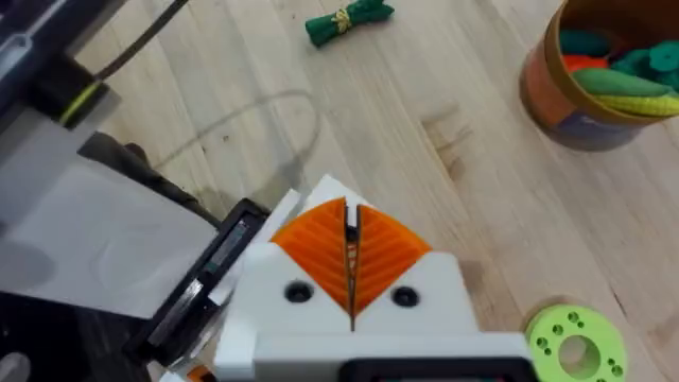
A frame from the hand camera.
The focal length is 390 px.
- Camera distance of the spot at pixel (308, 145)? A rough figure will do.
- The camera is separated from the spot at pixel (308, 145) by 0.42 m.
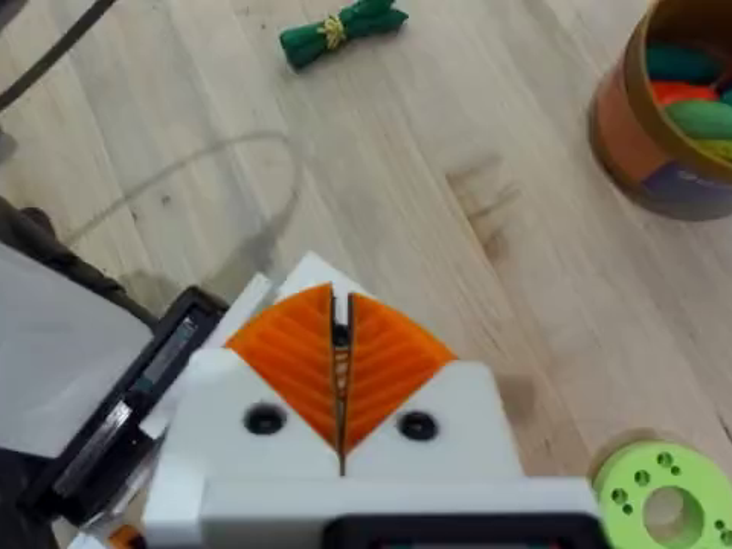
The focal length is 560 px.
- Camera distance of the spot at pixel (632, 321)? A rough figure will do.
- The camera is separated from the spot at pixel (632, 321) by 0.41 m.
